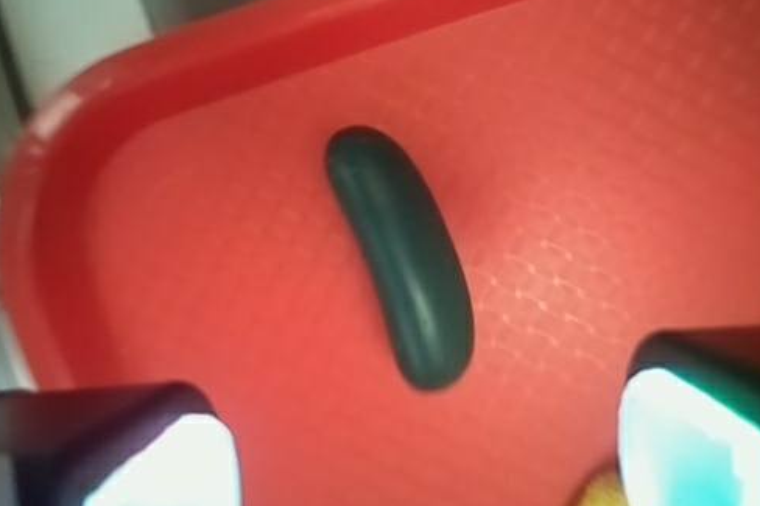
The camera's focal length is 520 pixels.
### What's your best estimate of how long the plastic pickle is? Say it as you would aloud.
Eight centimetres.

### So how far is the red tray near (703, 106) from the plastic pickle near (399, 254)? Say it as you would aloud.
Eleven centimetres.

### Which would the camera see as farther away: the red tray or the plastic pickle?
The red tray.

